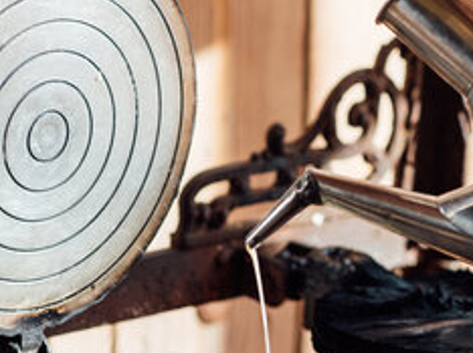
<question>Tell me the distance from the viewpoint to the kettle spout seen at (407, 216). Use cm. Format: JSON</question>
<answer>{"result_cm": 105}</answer>
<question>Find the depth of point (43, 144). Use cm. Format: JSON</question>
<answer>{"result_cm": 110}</answer>
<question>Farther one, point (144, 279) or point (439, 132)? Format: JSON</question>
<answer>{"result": "point (439, 132)"}</answer>
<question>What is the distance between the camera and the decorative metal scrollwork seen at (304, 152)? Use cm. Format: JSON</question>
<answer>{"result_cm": 138}</answer>
